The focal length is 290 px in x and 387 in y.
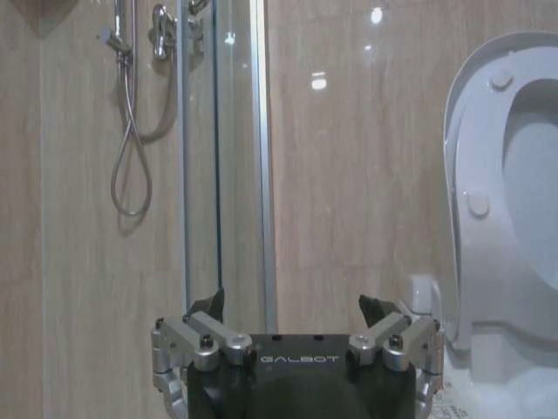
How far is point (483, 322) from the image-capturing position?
43.8 centimetres

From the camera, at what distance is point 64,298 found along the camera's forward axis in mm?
986

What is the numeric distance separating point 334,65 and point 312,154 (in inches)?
8.63

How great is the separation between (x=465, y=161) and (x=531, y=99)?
17.2cm

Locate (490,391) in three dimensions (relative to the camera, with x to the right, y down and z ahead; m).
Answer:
(0.314, 0.194, 0.407)

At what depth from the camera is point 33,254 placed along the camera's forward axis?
96.9cm

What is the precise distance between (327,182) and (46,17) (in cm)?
109.9

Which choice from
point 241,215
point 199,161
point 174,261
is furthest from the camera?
point 174,261

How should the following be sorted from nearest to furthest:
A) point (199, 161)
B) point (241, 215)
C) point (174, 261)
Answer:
point (199, 161)
point (241, 215)
point (174, 261)

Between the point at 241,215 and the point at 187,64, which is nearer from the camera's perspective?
the point at 187,64

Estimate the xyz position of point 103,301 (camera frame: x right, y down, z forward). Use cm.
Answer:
(-59.3, 22.3, 96.5)

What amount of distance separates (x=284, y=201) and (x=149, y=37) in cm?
58.4

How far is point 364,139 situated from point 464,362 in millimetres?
511

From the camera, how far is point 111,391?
94.8 centimetres

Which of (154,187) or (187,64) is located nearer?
(187,64)

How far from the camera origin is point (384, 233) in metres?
0.78

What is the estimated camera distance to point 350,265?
78.4 cm

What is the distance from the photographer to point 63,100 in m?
1.01

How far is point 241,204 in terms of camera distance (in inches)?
28.88

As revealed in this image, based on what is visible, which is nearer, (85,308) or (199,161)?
(199,161)

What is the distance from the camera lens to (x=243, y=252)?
29.28 inches

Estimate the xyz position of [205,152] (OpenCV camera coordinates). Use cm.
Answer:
(-12.4, -8.0, 48.4)

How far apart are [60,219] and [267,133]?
771 mm
